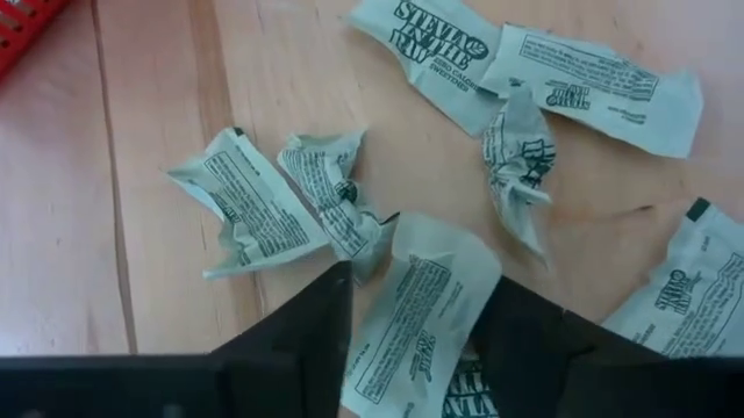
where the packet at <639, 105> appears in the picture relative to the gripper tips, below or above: above
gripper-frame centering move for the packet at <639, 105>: 7 centimeters right and 5 centimeters up
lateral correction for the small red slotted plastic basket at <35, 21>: left
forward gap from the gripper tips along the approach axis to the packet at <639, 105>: 2 centimeters
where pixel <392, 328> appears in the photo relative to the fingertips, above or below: below
